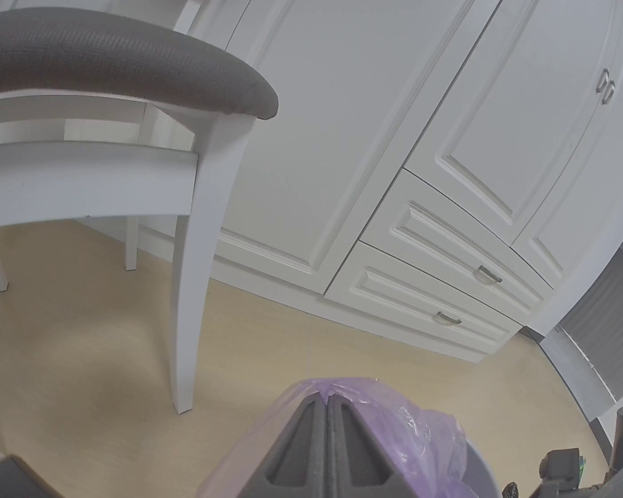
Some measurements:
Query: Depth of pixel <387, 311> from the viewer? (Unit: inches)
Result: 24.0 in
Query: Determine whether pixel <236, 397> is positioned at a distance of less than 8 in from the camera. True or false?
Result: false
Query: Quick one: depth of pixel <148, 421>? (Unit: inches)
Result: 9.8 in
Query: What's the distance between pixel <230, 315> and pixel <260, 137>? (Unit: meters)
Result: 0.391 m
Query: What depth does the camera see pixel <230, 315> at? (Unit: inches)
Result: 20.3 in
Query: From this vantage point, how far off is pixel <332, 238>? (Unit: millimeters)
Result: 515 mm
